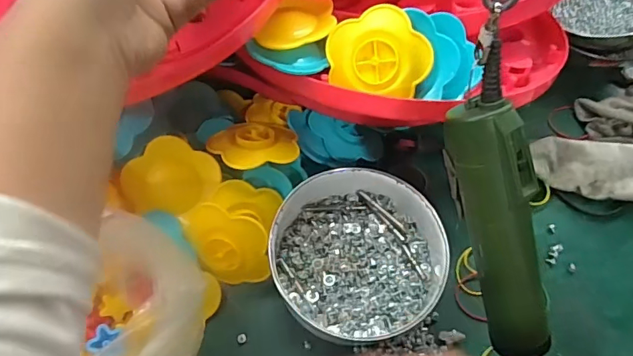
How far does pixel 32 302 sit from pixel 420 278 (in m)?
0.31

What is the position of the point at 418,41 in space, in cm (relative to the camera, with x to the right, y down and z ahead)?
(7.7, -10.2, 35.8)

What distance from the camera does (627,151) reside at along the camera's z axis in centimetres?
45.6

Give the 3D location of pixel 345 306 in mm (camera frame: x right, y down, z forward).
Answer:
(25, 107, 392)

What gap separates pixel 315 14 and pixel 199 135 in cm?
15.4

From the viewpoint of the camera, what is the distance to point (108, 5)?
0.683 feet

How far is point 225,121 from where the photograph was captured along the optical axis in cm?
45.7

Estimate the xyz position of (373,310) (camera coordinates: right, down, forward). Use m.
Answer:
(0.047, 0.109, 0.389)

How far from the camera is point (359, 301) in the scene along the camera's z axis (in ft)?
1.30

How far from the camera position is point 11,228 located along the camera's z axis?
0.15m

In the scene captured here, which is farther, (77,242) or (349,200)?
(349,200)

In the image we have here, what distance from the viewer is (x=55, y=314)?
15.7 centimetres

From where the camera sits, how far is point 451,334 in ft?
1.31

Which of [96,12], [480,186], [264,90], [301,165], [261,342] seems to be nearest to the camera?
[96,12]

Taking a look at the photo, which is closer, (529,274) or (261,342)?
(529,274)

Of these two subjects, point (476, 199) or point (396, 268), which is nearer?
point (476, 199)

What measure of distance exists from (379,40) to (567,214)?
0.26 meters

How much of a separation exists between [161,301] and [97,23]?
19.8cm

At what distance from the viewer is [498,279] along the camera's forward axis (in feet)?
1.06

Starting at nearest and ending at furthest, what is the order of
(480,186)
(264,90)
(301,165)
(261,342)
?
1. (480,186)
2. (261,342)
3. (301,165)
4. (264,90)

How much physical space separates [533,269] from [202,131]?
305 mm

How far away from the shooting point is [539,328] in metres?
0.33

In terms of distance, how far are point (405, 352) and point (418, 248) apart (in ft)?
0.29
